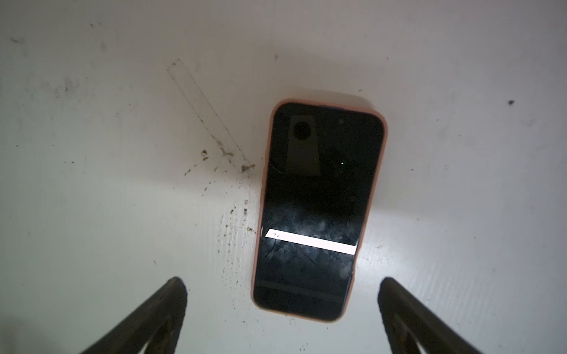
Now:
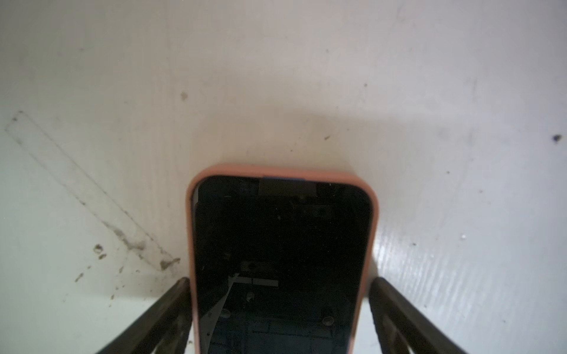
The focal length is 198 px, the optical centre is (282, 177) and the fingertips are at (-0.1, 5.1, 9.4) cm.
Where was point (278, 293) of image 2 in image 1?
[318, 181]
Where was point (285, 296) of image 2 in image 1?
[322, 182]
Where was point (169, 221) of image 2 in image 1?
[253, 138]
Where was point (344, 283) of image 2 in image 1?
[364, 175]
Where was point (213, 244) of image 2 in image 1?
[282, 148]
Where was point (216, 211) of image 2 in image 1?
[286, 126]
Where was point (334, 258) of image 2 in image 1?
[357, 160]
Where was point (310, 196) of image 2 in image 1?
[346, 120]
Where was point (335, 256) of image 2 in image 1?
[358, 159]
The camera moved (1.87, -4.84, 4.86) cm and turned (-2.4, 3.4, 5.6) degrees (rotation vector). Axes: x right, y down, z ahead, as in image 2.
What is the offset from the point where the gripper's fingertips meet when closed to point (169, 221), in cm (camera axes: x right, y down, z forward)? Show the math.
In image 1: (253, 138)
Lens distortion: small
Corrected for the turn = (253, 138) rotated by (2.4, -3.4, -5.6) degrees = (236, 133)
Parallax in y = 133 − 221 = -88 px
Pixels from centre = 133 − 177 = -44 px
Depth = (focal length × move down − pixels from centre × move ahead) ÷ parallax = (198 × (-4.84) − (-44) × 4.86) ÷ (-88) = (-958.32 − (-213.84)) ÷ (-88) = -744.48 ÷ (-88) = 8.5 cm
Right of the camera = (x − centre x) × depth ÷ focal length = (169 − 282) × 8.5 ÷ 198 = -4.9 cm
Down from the camera = (y − centre y) × depth ÷ focal length = (221 − 177) × 8.5 ÷ 198 = 1.9 cm
From the fingertips = (right, down, depth) − fingertips = (-4.9, 1.9, 8.5) − (-0.1, 5.1, 9.4) = (-4.8, -3.2, -0.9) cm
If I closed now, would that point be between the fingertips? no
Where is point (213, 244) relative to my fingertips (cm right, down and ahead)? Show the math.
In image 1: (282, 148)
Lens distortion: small
Corrected for the turn = (282, 148) rotated by (2.4, -3.4, -5.6) degrees = (267, 140)
Parallax in y = 140 − 244 = -104 px
Pixels from centre = 140 − 177 = -37 px
Depth = (focal length × move down − pixels from centre × move ahead) ÷ parallax = (198 × (-4.84) − (-37) × 4.86) ÷ (-104) = (-958.32 − (-179.82)) ÷ (-104) = -778.5 ÷ (-104) = 7.5 cm
Right of the camera = (x − centre x) × depth ÷ focal length = (213 − 282) × 7.5 ÷ 198 = -2.6 cm
Down from the camera = (y − centre y) × depth ÷ focal length = (244 − 177) × 7.5 ÷ 198 = 2.5 cm
From the fingertips = (right, down, depth) − fingertips = (-2.6, 2.5, 7.5) − (-0.1, 5.1, 9.4) = (-2.5, -2.6, -1.9) cm
If I closed now, would that point be between the fingertips? no
